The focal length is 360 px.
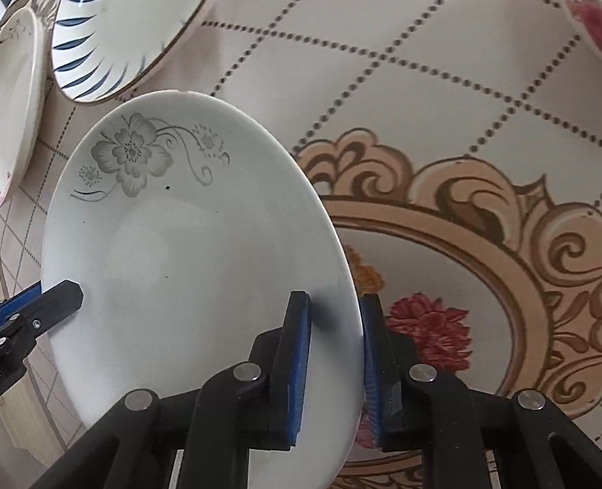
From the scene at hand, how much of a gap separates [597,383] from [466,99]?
155 mm

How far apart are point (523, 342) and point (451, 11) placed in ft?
0.507

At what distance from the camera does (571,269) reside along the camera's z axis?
0.123 metres

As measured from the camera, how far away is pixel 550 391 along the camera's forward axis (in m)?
0.133

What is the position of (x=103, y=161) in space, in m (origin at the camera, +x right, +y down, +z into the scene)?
(-0.092, -0.036, 0.144)

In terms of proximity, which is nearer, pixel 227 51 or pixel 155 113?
pixel 155 113

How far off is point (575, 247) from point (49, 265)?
0.260 m

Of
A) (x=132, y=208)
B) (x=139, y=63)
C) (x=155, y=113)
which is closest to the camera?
(x=155, y=113)

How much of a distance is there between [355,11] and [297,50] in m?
0.034

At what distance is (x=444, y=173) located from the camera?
0.139 m

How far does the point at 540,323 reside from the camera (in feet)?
0.432

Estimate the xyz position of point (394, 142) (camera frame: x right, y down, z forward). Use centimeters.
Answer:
(4.0, -4.4, 14.5)

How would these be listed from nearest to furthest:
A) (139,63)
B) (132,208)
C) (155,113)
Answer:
1. (155,113)
2. (132,208)
3. (139,63)

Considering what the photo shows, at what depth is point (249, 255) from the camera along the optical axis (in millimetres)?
134

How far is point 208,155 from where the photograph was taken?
126 millimetres

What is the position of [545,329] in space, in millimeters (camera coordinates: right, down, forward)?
(109, 41, 131)

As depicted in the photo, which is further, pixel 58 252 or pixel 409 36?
pixel 58 252

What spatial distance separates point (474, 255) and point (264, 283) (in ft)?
0.288

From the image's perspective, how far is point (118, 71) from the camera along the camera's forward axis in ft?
0.638

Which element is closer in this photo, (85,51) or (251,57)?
(251,57)

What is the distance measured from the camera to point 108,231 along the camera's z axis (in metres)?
0.163

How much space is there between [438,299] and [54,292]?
18.7 centimetres

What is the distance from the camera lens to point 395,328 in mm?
159
